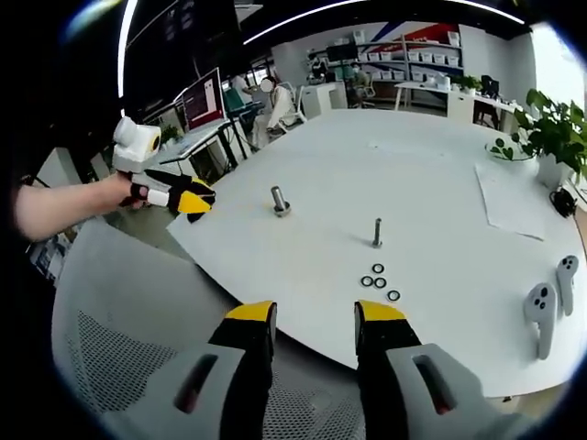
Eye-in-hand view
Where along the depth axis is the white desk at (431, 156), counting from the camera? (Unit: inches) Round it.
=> Roughly 19 in from the viewpoint.
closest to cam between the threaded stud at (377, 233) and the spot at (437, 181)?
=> The threaded stud at (377, 233), it seems.
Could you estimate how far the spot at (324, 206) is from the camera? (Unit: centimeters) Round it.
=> About 42 cm.
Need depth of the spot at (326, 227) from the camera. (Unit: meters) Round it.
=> 0.37 m from the camera.
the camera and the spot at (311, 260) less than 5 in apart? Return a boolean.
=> false
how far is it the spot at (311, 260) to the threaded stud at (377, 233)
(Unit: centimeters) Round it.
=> Straight line: 12 cm.
